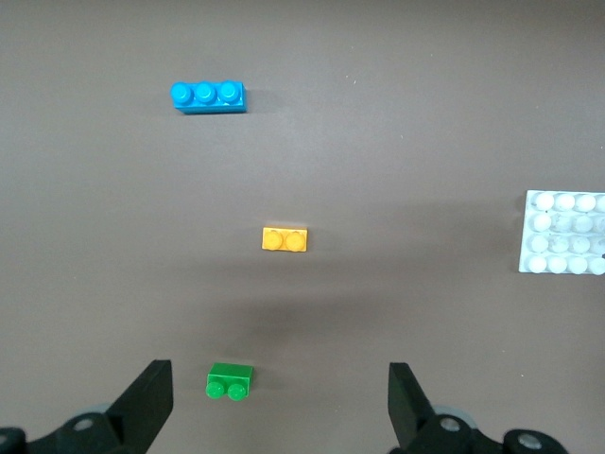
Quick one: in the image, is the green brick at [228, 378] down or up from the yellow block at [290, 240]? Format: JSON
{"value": "down"}

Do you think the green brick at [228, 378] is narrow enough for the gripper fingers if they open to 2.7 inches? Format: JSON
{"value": true}

